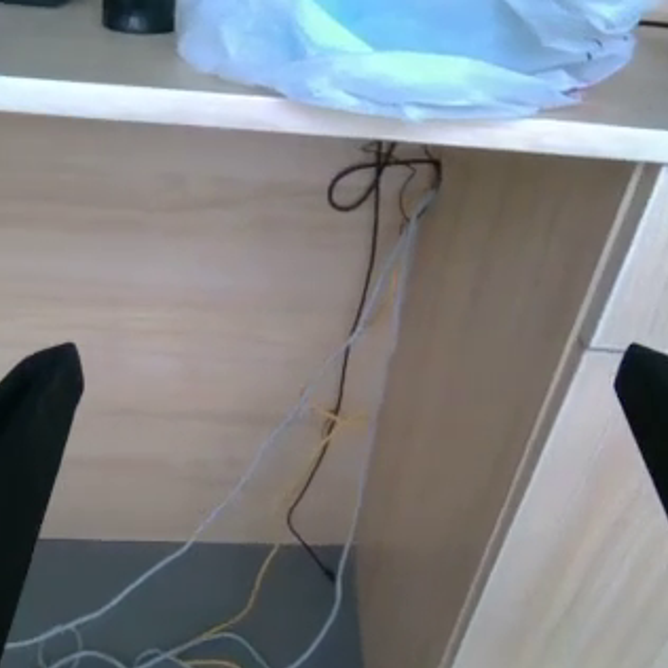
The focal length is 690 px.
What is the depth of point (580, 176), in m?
0.473
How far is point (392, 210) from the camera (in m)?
0.866
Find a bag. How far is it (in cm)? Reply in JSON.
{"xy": [411, 49], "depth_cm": 34.0}
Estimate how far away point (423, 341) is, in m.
0.843
